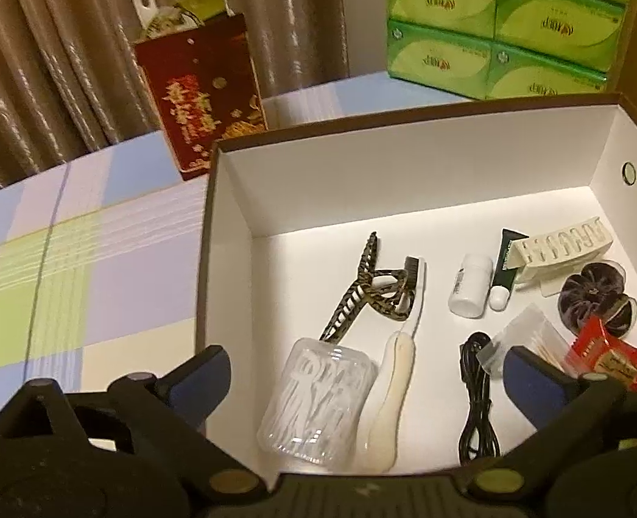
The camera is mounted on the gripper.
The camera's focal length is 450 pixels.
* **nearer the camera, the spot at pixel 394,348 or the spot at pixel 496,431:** the spot at pixel 496,431
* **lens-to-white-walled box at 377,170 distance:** 386 mm
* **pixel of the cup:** cup not visible
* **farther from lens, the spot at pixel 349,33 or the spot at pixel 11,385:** the spot at pixel 349,33
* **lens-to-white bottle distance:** 360 mm
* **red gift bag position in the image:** 200,97
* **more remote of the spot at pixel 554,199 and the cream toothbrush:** the spot at pixel 554,199
